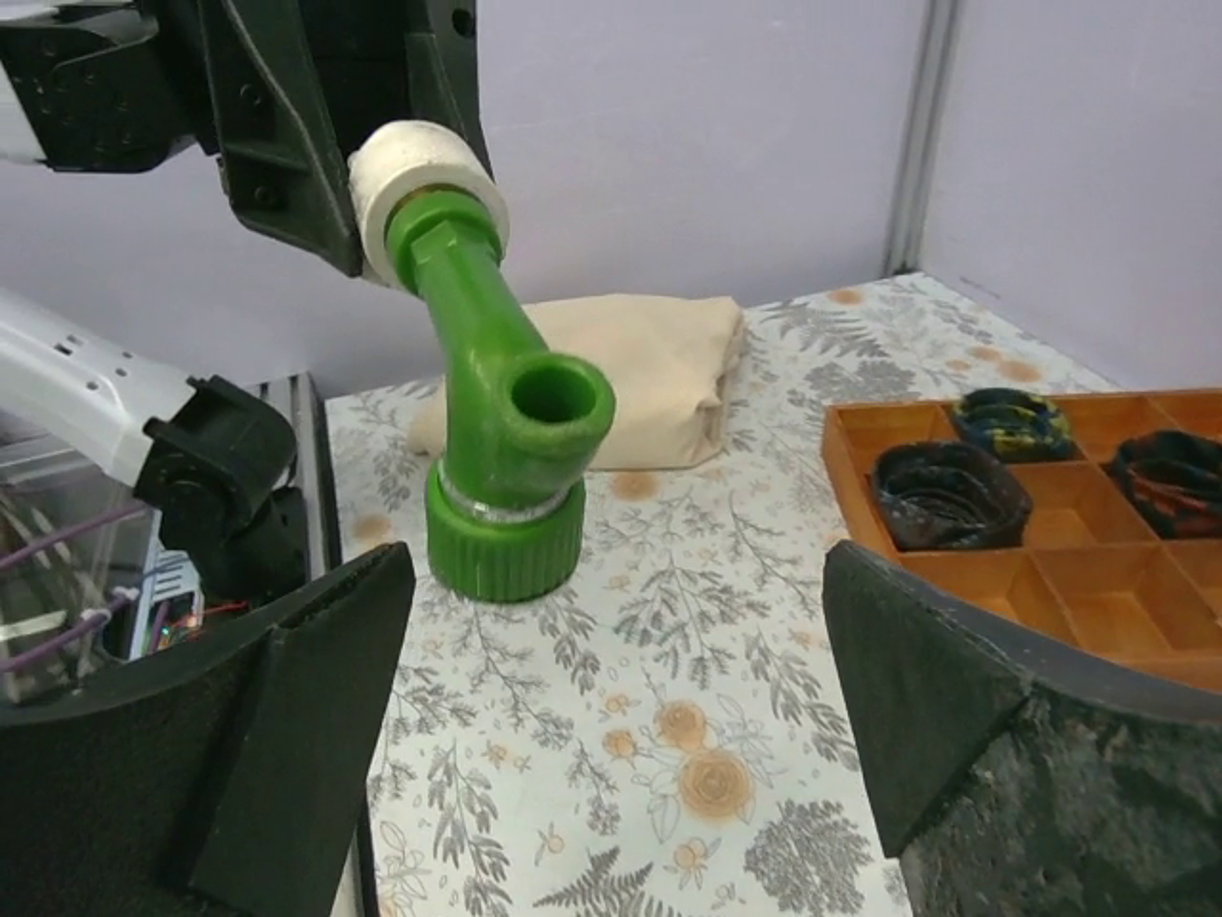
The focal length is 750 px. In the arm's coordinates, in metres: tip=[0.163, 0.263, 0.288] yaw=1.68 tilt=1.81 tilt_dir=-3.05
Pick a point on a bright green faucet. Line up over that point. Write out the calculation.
Bright green faucet: at (531, 409)
Spot straight below the gripper: (614, 560)
Offset right in the picture ≈ -0.011 m
Offset up in the picture ≈ -0.002 m
Picture right, in the arm's axes = (cos(yaw), sin(yaw)) = (cos(1.68), sin(1.68)) = (-0.109, 0.994)
Picture up, in the arm's axes = (-sin(yaw), cos(yaw)) = (-0.994, -0.109)
Move = offset right × picture right + offset up × picture up = -0.011 × (-0.109, 0.994) + (-0.002) × (-0.994, -0.109) = (0.003, -0.011) m
Target = tip + move = (0.163, 0.263) + (0.003, -0.011) = (0.166, 0.252) m
Length of the move = √(0.003² + (-0.011)²) = 0.011 m
Lined up before the move (within 0.02 m)? 0.011 < 0.02, so yes
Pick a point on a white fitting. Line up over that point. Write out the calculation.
White fitting: at (409, 157)
Spot straight below the gripper: (614, 560)
Offset right in the picture ≈ -0.046 m
Offset up in the picture ≈ 0.078 m
Picture right, in the arm's axes = (cos(yaw), sin(yaw)) = (cos(1.68), sin(1.68)) = (-0.109, 0.994)
Picture up, in the arm's axes = (-sin(yaw), cos(yaw)) = (-0.994, -0.109)
Move = offset right × picture right + offset up × picture up = -0.046 × (-0.109, 0.994) + 0.078 × (-0.994, -0.109) = (-0.073, -0.054) m
Target = tip + move = (0.163, 0.263) + (-0.073, -0.054) = (0.090, 0.209) m
Length of the move = √((-0.073)² + (-0.054)²) = 0.091 m
Lined up before the move (within 0.02 m)? 0.091 ≥ 0.02, so no
